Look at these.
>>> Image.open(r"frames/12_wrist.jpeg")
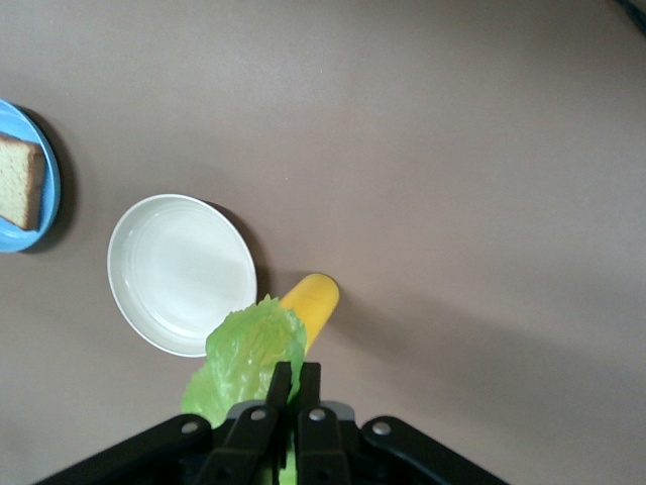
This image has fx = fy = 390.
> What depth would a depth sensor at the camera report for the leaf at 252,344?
About 15.8 centimetres
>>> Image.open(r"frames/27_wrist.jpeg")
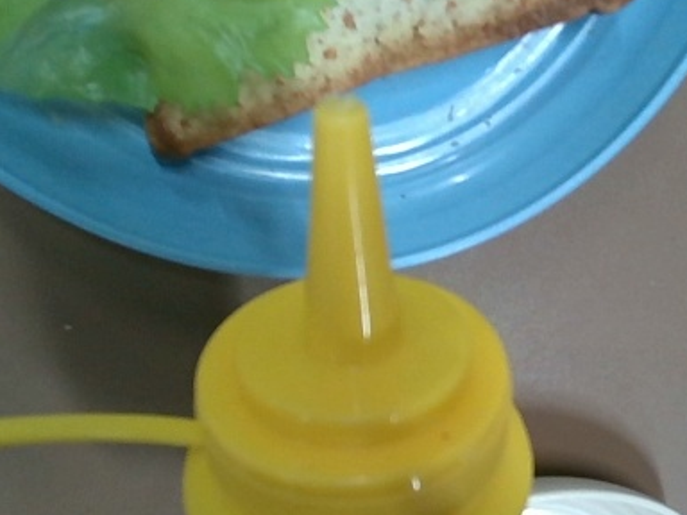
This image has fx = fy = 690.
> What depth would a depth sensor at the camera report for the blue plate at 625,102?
About 16.7 centimetres
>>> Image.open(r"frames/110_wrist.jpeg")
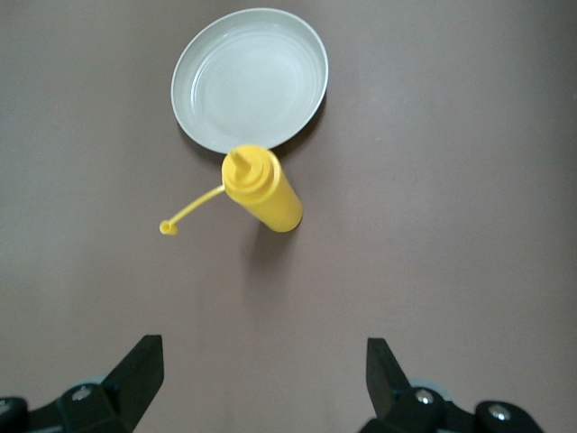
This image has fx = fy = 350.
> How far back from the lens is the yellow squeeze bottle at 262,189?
About 26.4 centimetres
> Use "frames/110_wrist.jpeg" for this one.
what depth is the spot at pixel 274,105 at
About 42.9 centimetres
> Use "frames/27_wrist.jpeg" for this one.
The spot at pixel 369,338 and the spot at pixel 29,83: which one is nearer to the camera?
The spot at pixel 369,338
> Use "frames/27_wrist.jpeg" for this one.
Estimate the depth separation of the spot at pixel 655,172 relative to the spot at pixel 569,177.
About 3.7 centimetres
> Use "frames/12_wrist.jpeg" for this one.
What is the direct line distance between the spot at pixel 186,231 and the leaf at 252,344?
About 34.1 centimetres
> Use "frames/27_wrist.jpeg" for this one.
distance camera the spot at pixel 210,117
About 15.5 centimetres
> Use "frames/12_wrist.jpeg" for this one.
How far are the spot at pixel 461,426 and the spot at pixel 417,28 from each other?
About 42.0 centimetres
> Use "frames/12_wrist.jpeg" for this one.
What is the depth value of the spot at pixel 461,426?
About 43.6 centimetres
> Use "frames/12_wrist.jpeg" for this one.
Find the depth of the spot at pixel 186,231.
About 46.5 centimetres
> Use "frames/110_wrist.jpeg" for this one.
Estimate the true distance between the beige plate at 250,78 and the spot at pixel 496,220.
About 33.1 centimetres
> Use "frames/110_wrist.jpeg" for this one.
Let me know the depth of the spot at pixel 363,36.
About 43.3 centimetres
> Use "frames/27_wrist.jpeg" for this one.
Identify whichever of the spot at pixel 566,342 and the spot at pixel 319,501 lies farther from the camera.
The spot at pixel 566,342
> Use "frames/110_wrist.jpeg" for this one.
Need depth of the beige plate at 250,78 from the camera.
About 44.4 centimetres
